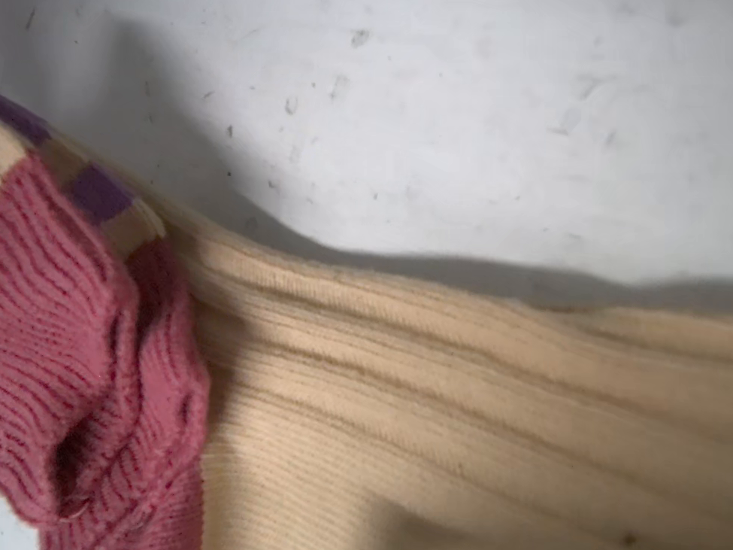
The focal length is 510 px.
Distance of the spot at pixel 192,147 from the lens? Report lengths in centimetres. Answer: 13.9 centimetres
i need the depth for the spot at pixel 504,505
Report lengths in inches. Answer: 3.4 inches
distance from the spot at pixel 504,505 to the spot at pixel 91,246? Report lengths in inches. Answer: 3.7 inches
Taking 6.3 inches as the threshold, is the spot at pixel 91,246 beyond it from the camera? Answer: no
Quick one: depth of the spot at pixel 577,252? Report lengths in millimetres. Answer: 90 millimetres
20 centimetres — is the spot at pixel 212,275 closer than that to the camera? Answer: yes
